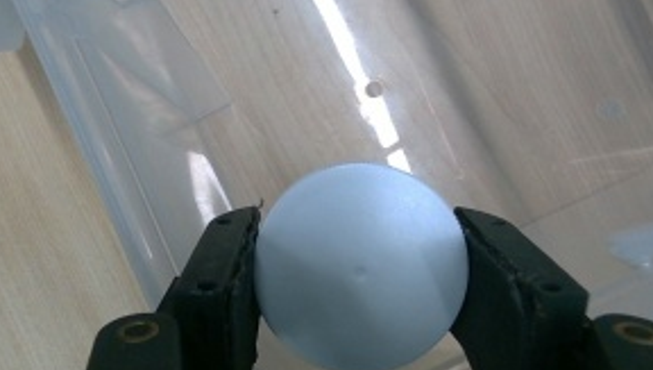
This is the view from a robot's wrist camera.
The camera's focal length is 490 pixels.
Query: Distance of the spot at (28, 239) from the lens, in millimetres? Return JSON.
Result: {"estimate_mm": 188}
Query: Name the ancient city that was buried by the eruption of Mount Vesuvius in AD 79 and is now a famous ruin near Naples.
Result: The city was Pompeii.
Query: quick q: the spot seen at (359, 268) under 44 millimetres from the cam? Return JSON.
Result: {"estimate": false}
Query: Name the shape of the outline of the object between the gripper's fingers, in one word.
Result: Round
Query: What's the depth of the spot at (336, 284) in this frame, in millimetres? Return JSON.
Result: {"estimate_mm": 85}
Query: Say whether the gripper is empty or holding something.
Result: Holding something
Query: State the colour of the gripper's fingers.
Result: The gripper's fingers are black.
